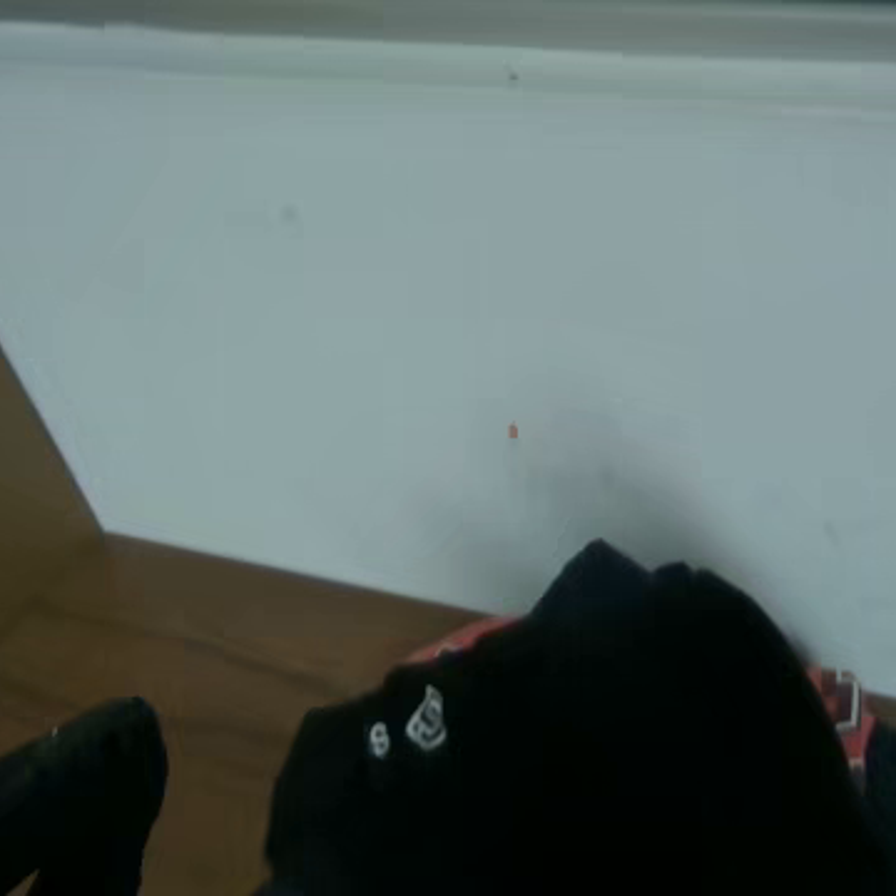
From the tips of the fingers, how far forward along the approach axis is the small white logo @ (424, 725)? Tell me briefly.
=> Approx. 15.8 cm.
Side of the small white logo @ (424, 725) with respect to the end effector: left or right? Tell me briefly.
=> Confirmed: left.
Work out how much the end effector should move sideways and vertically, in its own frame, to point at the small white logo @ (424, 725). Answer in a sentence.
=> It's 4.7 cm to the left and 15.6 cm down.
